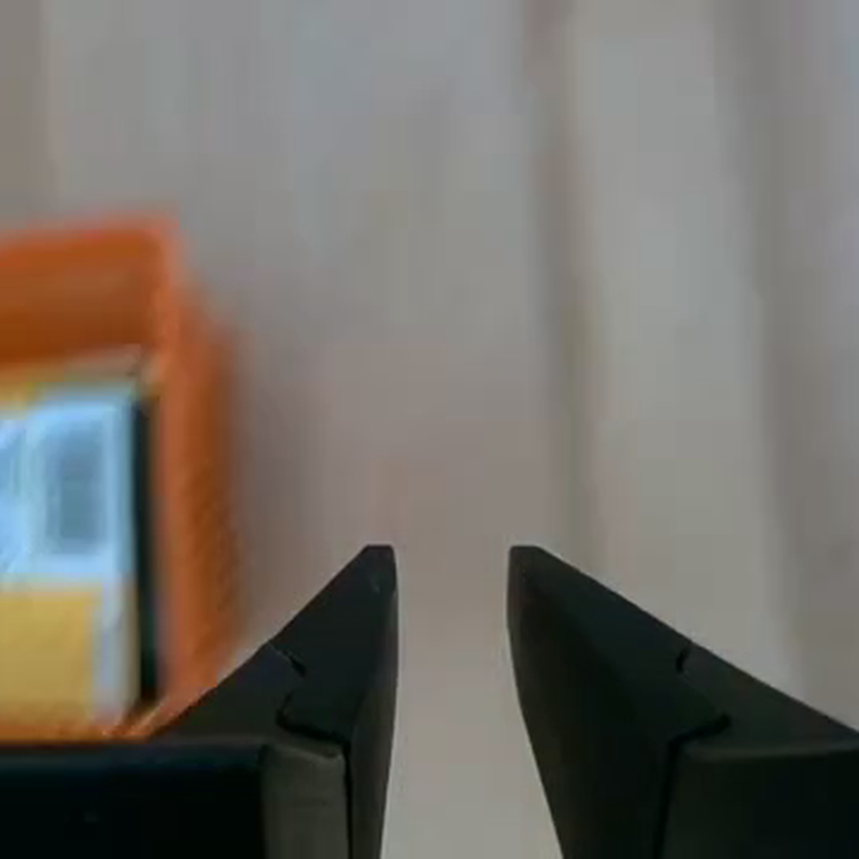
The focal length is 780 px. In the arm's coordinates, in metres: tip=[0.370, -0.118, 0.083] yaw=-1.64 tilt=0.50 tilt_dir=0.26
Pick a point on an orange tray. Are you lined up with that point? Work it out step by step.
Orange tray: pixel (17, 299)
Spot straight below the gripper: (479, 554)
Gap right in the picture ≈ -0.100 m
Gap up in the picture ≈ 0.059 m
Picture right, in the arm's axes = (cos(yaw), sin(yaw)) = (cos(-1.64), sin(-1.64)) = (-0.069, -0.998)
Picture up, in the arm's axes = (-sin(yaw), cos(yaw)) = (0.998, -0.069)
Move = gap right × picture right + gap up × picture up = -0.100 × (-0.069, -0.998) + 0.059 × (0.998, -0.069) = (0.066, 0.096) m
Goal = tip + move = (0.370, -0.118) + (0.066, 0.096) = (0.436, -0.022) m
Distance to move = √(0.066² + 0.096²) = 0.116 m
Lined up (within 0.02 m)? 0.116 ≥ 0.02, so no
